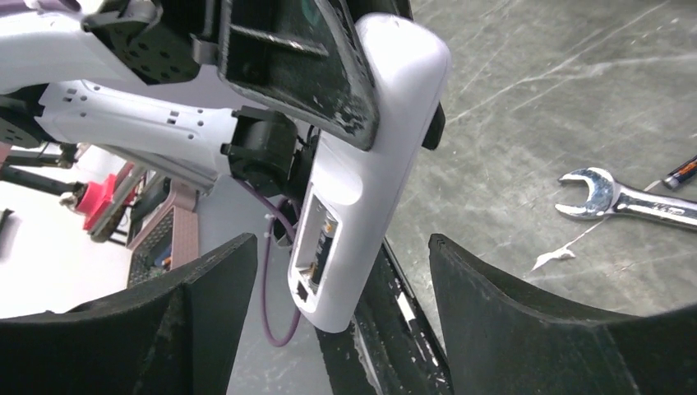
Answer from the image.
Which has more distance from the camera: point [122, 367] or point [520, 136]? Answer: point [520, 136]
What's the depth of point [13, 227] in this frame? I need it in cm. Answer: 233.1 centimeters
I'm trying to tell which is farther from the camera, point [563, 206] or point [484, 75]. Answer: point [484, 75]
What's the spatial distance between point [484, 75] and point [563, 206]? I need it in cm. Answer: 18.6 centimeters
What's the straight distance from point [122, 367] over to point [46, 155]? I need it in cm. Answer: 135.1 centimeters
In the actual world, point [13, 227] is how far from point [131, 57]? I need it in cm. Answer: 297.0 centimeters
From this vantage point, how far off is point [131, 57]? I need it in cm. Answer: 25.0 centimeters
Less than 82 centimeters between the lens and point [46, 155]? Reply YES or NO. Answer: NO
